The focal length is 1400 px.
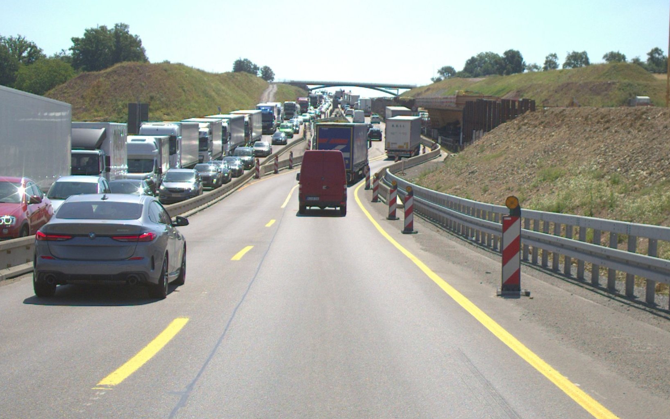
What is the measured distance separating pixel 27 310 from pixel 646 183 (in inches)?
1398

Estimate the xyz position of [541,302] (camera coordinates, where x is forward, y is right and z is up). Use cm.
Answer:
(1972, 290, -130)

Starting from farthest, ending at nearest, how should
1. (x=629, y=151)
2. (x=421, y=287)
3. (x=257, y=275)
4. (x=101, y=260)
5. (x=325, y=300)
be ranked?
(x=629, y=151) → (x=257, y=275) → (x=421, y=287) → (x=325, y=300) → (x=101, y=260)

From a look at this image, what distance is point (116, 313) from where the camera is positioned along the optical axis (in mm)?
16901

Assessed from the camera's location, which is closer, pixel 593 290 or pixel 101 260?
pixel 101 260

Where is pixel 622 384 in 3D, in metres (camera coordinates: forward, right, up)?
(11.62, 2.38, -1.44)

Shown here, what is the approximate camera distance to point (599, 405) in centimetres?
1042

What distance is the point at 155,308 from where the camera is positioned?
697 inches

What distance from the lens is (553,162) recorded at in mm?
69736

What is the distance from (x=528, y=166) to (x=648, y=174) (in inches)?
937

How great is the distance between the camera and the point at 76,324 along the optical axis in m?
15.6

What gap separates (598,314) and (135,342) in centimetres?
711

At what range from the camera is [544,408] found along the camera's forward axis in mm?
10142

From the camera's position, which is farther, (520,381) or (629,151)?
(629,151)

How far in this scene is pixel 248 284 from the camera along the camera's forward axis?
72.1ft

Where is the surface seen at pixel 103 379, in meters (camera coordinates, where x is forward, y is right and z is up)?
(11.26, -1.86, -1.35)

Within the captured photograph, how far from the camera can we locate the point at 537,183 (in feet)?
218

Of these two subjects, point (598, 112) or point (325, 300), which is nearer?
point (325, 300)

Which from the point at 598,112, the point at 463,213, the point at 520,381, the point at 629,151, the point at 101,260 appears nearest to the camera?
the point at 520,381

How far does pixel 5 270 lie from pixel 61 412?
1218 cm

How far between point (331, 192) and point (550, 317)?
38.3 meters

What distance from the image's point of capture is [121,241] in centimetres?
1756

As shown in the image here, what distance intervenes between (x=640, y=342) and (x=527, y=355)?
208 cm
